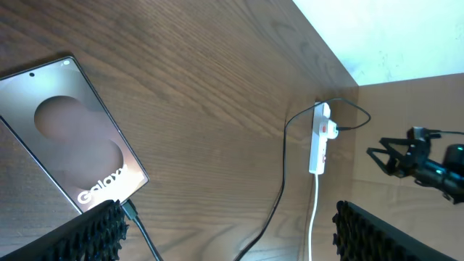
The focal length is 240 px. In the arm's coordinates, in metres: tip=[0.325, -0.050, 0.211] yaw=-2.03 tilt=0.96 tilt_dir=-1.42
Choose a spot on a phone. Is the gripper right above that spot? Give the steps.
Phone: pixel (56, 118)
Spot straight below the gripper: (72, 168)
Error right in the image ~ -0.015 m
Error up in the image ~ 0.048 m
Image right, in the arm's axes = (cos(yaw), sin(yaw)) = (cos(-2.03), sin(-2.03)) = (-0.443, -0.896)
Image up, in the arm's axes = (-sin(yaw), cos(yaw)) = (0.896, -0.443)
Move = error right * image right + error up * image up = -0.015 * (-0.443, -0.896) + 0.048 * (0.896, -0.443) = (0.050, -0.008) m
Goal = tip + move = (0.325, -0.050) + (0.050, -0.008) = (0.375, -0.058) m
Length of the move = sqrt(0.050**2 + (-0.008)**2) = 0.051 m
Lined up (within 0.02 m)? 0.051 >= 0.02, so no
